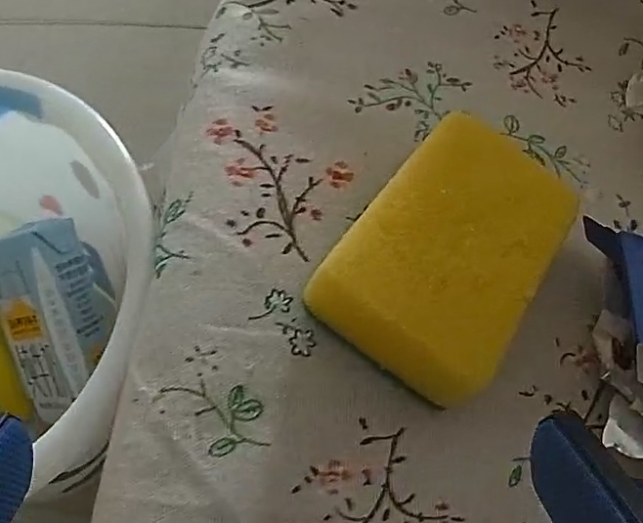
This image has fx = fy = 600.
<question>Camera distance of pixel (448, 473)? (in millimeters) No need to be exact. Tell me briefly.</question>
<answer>177 mm.</answer>
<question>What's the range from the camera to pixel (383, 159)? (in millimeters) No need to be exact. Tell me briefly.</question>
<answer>221 mm from the camera.</answer>
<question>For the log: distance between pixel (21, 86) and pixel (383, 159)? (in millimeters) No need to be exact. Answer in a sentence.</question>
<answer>I get 152 mm.</answer>
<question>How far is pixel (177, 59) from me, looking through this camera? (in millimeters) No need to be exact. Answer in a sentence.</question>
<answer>I'd estimate 635 mm.</answer>
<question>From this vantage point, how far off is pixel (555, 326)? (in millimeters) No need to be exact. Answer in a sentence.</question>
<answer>Pixel (555, 326) sits about 207 mm away.</answer>
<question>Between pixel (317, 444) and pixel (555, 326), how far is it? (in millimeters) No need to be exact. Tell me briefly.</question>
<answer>Roughly 98 mm.</answer>
